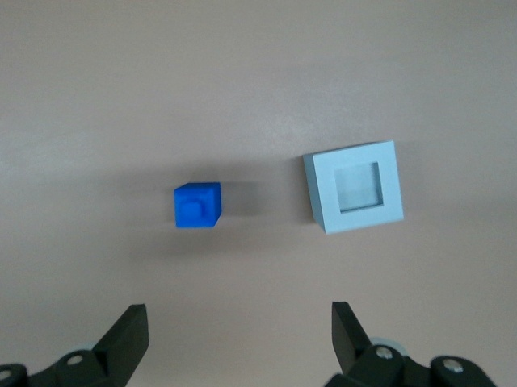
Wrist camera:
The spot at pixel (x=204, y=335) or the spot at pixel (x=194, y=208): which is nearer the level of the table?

spot at pixel (x=204, y=335)

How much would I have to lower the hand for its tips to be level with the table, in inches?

11

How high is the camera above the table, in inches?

16

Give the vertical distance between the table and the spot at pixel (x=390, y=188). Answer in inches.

3

